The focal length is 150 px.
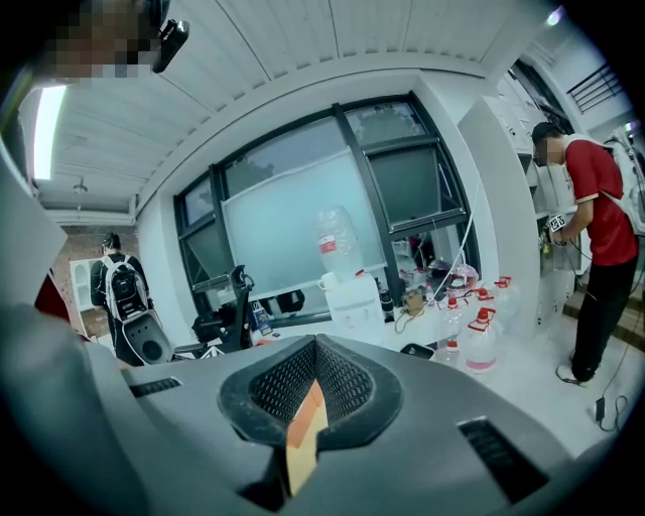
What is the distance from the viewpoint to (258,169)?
152.1 centimetres

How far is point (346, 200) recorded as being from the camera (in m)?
1.39

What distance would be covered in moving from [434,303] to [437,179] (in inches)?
48.28

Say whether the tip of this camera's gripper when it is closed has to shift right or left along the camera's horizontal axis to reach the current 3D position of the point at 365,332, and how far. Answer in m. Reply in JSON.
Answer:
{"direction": "right", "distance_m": 0.276}

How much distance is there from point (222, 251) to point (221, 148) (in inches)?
47.02

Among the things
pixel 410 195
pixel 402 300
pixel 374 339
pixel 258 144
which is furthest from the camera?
pixel 258 144

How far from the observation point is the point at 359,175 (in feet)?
4.39

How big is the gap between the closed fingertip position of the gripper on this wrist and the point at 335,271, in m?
0.79

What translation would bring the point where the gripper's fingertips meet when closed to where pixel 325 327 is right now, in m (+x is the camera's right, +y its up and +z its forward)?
(0.048, -0.590, 1.282)

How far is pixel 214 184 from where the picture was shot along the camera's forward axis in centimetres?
149.9

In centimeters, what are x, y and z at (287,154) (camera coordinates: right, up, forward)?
(-35.8, 114.0, 144.8)

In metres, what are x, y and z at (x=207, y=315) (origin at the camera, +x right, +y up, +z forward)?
(-1.439, -0.713, 1.612)

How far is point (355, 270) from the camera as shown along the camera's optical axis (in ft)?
2.90

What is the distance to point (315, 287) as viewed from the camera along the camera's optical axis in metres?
1.57

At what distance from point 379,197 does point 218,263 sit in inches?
79.21

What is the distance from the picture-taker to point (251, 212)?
1.55m

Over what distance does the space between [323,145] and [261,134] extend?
0.72 metres

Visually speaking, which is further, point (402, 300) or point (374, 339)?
point (402, 300)

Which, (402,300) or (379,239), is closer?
(402,300)

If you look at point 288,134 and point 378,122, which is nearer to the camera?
point 378,122

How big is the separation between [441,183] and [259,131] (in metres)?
2.03

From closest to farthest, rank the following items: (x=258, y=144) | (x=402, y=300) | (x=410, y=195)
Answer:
(x=402, y=300), (x=410, y=195), (x=258, y=144)

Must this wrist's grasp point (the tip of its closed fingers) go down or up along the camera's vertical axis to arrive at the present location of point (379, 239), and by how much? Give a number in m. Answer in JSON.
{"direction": "up", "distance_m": 0.243}

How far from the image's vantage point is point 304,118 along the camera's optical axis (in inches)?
51.04

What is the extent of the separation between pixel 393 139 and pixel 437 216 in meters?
0.84

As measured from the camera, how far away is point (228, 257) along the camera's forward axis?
156.2cm

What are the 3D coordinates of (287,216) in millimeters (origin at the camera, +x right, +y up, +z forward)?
(-333, 441, 1492)
